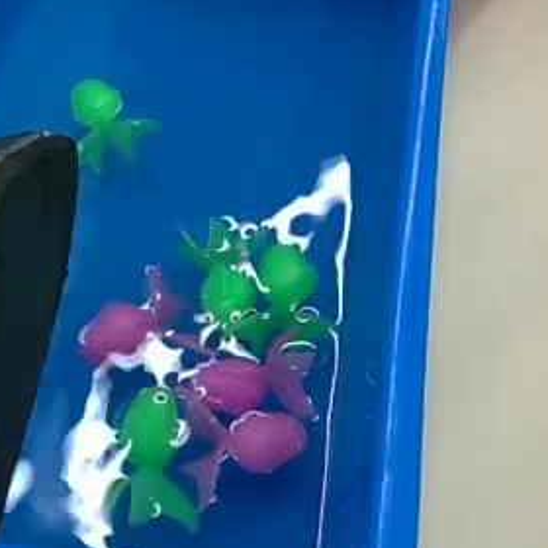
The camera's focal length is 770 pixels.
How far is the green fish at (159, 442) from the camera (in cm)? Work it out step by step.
Physical span: about 3.6 cm
Edges: (152, 517), (165, 389)
Apparent span = sqrt((165 - 152)^2 + (517 - 389)^2) = 129 px
Distance from the camera = focal length * physical span / apparent span = 770 * 3.6 / 129 = 21.5 cm
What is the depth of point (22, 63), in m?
0.313
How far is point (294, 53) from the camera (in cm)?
32.8
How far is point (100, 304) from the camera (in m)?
0.249
